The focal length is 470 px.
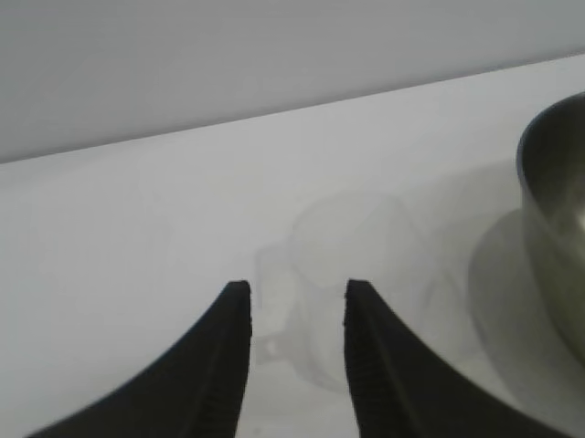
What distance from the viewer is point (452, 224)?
330 mm

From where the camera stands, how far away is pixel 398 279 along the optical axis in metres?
0.294

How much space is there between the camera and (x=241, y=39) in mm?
424

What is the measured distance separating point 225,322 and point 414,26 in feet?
1.422

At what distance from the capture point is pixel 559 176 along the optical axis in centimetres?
28.5

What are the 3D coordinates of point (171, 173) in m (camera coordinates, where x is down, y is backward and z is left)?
(-0.028, -0.406, 0.109)

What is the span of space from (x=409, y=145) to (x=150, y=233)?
0.752ft

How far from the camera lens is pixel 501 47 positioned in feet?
1.667

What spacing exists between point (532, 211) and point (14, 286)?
31.1cm

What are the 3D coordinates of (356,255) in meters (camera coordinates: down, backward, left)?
(0.032, -0.314, -0.038)

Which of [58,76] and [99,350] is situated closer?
[99,350]

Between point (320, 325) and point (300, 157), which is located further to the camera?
point (300, 157)

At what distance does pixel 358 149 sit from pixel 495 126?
0.128 metres

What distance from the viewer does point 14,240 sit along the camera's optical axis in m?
0.350

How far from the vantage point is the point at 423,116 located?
0.454 m

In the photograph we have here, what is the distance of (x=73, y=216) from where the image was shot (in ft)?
1.206

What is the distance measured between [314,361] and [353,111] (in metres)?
0.285

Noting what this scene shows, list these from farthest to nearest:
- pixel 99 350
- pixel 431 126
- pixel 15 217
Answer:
pixel 431 126, pixel 15 217, pixel 99 350

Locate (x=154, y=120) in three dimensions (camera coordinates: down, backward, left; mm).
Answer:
(-84, -463, 141)

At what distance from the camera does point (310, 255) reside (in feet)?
1.039

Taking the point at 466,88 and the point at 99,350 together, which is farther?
the point at 466,88

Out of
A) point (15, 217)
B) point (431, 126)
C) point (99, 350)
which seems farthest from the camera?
point (431, 126)

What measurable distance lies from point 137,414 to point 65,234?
12.76 inches
